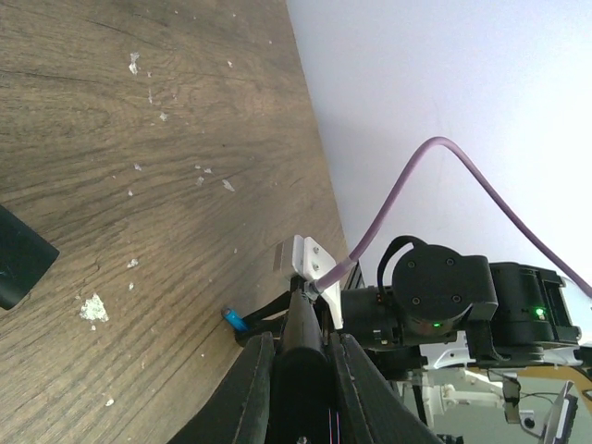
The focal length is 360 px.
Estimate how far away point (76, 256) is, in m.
0.222
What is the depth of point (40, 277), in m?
0.191
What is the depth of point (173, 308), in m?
0.291
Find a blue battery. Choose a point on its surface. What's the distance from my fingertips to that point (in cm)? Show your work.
Where the fingertips would meet: at (302, 357), depth ≈ 9.5 cm
Blue battery: at (228, 314), depth ≈ 35.5 cm
Forward = object depth − fingertip depth = 35.5 − 9.5 = 26.0 cm
Right of the fingertips ≈ -7.0 cm
Down from the fingertips ≈ 5.2 cm
Distance = √(forward² + right² + down²) = √(26.0² + (-7.0)² + 5.2²) = 27.4 cm
